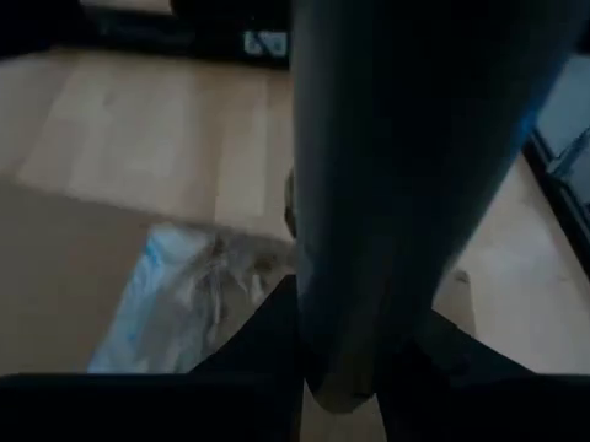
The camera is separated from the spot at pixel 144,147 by 39 cm.
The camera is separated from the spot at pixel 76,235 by 32 cm.
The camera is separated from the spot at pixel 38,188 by 34 cm.
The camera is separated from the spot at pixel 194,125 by 42 cm.
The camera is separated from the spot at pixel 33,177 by 35 cm.
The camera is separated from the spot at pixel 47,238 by 31 cm.
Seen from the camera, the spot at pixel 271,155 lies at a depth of 41 cm.
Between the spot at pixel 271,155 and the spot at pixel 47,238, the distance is 21 cm.
